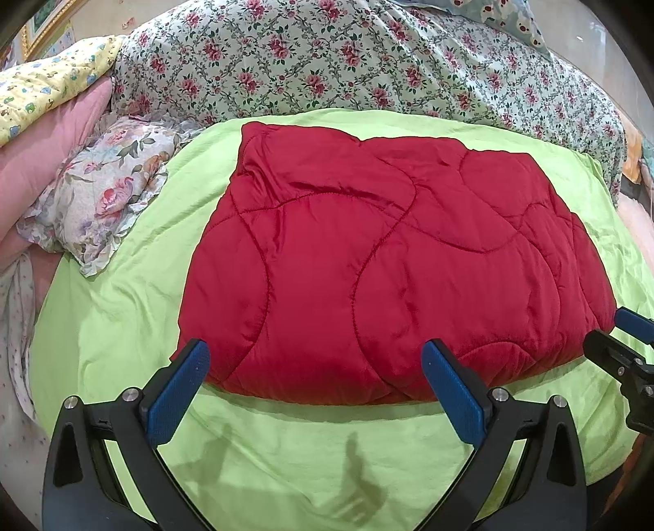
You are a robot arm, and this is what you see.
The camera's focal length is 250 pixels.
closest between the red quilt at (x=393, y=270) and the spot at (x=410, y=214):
the red quilt at (x=393, y=270)
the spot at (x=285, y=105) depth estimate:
48 centimetres
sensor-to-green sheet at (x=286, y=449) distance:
18 centimetres
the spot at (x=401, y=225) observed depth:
20 centimetres
